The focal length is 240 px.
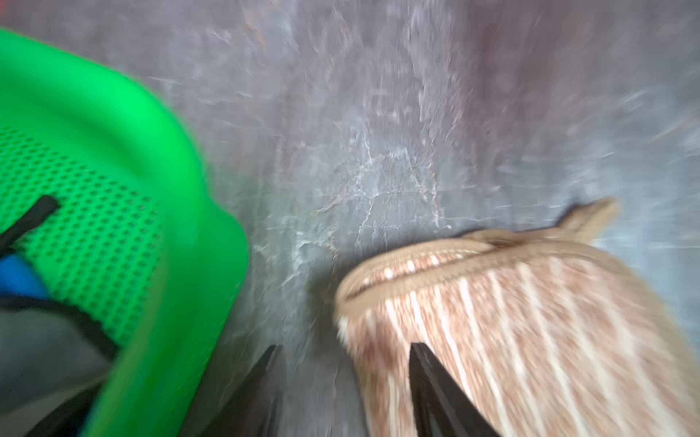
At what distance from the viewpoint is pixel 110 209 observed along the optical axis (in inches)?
7.55

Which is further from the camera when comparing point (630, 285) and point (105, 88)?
point (630, 285)

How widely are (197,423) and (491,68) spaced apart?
0.953 ft

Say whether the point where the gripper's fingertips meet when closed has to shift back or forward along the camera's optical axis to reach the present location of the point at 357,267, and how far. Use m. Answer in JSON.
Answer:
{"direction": "forward", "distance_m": 0.045}

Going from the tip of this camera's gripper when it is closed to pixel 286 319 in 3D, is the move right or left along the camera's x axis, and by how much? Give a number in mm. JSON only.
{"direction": "left", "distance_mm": 40}

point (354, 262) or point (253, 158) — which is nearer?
point (354, 262)

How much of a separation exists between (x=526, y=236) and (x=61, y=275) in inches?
13.06

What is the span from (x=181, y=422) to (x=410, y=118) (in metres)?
0.234

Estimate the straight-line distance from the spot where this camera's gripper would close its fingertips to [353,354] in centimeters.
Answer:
4.4

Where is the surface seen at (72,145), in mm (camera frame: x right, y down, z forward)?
(-230, -56, 204)

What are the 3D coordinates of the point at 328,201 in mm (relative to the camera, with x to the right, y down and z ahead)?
(-13, -10, 167)

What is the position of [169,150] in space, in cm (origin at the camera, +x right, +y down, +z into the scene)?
(-5.8, -2.0, 7.9)

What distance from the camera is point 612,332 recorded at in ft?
0.387

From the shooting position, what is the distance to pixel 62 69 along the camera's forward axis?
0.090 meters

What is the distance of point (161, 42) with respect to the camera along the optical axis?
0.710ft

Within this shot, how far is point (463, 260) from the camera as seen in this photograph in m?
0.136

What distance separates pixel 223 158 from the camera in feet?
0.610

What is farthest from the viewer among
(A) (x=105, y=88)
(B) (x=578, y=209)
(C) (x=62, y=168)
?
(C) (x=62, y=168)

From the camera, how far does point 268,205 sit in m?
0.173

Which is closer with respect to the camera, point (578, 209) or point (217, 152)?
point (578, 209)

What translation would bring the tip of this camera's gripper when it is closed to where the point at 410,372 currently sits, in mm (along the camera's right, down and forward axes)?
(24, 7, 1)

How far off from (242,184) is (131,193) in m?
0.093

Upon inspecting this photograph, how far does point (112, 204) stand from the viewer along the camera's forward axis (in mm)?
192

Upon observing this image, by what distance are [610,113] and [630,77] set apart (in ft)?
0.082

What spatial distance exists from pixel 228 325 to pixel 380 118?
168 mm

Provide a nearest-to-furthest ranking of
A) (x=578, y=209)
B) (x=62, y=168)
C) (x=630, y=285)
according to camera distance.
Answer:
(x=630, y=285) → (x=578, y=209) → (x=62, y=168)

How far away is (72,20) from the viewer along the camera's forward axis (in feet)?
0.790
